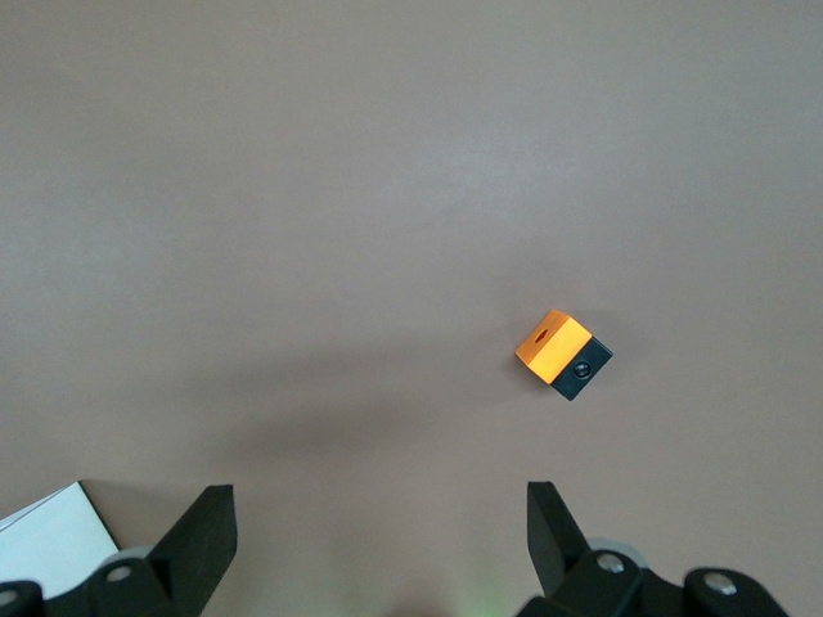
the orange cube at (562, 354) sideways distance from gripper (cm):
right: 17.4
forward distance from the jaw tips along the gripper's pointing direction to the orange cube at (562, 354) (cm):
37.1
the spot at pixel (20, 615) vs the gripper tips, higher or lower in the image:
lower
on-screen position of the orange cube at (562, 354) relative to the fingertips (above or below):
above
